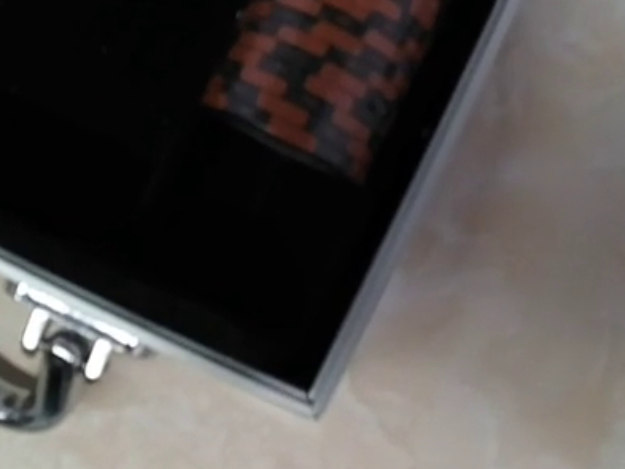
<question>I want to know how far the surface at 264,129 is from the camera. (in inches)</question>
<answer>6.0 inches</answer>
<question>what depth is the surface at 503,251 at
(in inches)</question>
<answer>7.9 inches</answer>
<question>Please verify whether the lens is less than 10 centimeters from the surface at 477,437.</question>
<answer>Nope</answer>
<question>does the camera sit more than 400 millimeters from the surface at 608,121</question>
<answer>Nope</answer>
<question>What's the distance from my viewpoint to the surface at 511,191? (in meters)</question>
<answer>0.200 meters</answer>
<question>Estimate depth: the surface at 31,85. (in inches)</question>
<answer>7.4 inches</answer>
